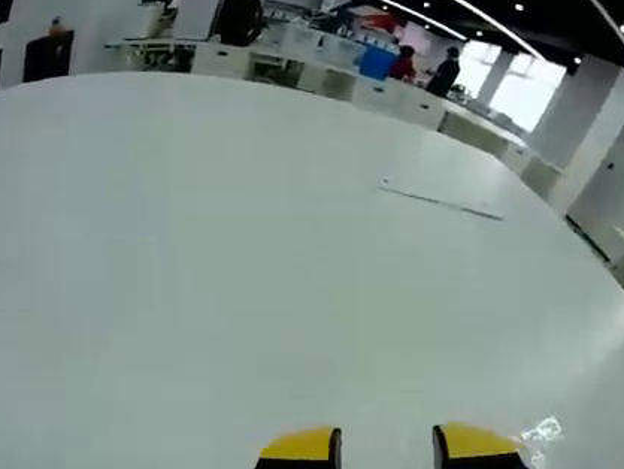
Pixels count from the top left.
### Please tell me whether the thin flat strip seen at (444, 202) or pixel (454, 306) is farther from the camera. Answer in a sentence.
For the thin flat strip seen at (444, 202) versus pixel (454, 306), the deeper object is the thin flat strip seen at (444, 202).

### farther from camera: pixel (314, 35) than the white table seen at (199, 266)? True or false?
True.

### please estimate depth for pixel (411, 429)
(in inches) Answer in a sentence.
The camera is separated from pixel (411, 429) by 7.0 in.

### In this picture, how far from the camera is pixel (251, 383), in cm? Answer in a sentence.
Seen from the camera, pixel (251, 383) lies at a depth of 18.8 cm.

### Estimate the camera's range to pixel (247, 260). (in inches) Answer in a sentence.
Pixel (247, 260) lies at roughly 11.0 in from the camera.

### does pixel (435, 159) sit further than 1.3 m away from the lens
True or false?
False.

